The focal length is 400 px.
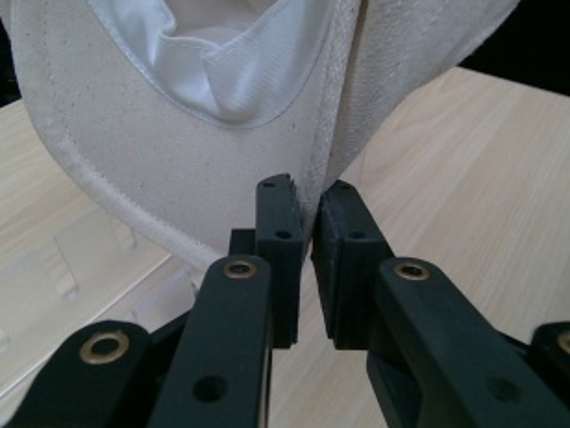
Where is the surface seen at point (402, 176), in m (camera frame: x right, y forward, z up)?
(0.092, 0.315, 0.029)

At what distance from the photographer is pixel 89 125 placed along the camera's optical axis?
0.590ft

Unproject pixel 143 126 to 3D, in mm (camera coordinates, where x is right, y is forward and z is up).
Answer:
(-64, 180, 39)

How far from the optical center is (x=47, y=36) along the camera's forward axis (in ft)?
0.551

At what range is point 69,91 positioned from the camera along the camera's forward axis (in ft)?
0.576

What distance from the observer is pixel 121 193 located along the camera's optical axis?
0.611ft

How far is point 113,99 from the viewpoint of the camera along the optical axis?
17.8 cm

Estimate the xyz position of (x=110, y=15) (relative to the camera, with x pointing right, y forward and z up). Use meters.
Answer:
(-0.075, 0.169, 0.085)

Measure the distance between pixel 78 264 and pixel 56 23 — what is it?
12.0cm

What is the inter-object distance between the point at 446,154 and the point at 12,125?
1.304 ft

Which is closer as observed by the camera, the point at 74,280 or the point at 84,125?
the point at 84,125

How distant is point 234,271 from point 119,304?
0.188 m

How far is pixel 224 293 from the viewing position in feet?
0.226

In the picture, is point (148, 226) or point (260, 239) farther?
point (148, 226)

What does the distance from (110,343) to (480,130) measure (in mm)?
367

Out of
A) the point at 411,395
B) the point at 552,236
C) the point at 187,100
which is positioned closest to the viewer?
the point at 411,395

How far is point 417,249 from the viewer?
266 mm

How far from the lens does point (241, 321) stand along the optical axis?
0.206 feet

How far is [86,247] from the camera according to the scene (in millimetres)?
213

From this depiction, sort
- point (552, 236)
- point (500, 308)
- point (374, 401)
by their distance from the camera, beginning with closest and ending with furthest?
point (374, 401) → point (500, 308) → point (552, 236)

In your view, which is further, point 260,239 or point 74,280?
point 74,280

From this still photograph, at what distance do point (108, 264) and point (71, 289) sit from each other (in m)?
0.024
